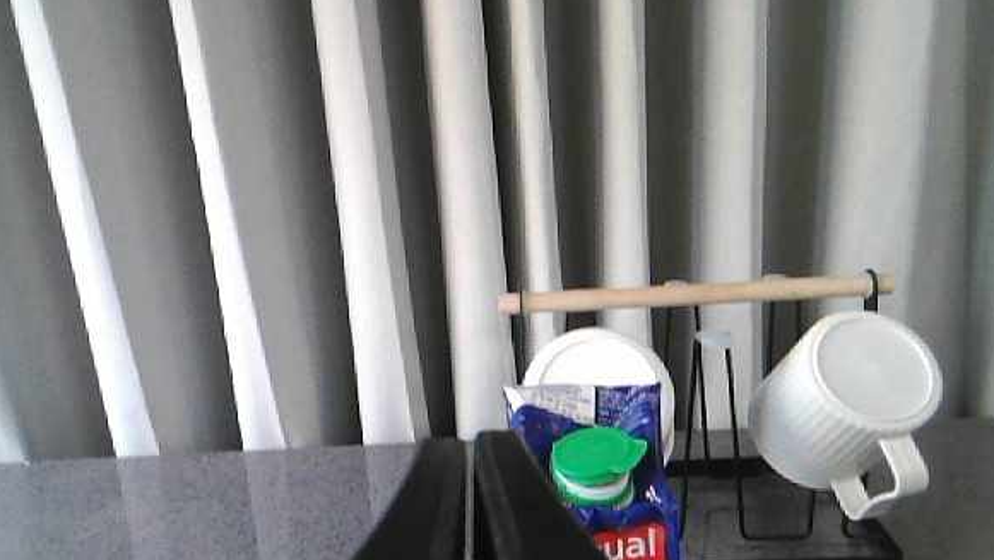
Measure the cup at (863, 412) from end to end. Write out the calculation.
True size ≈ 11.7 cm
Endpoints: (798, 483), (927, 344)
Apparent size = √((927 − 798)² + (483 − 344)²) = 190 px
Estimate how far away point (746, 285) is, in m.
0.541
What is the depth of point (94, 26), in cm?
64.6
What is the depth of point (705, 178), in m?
0.630
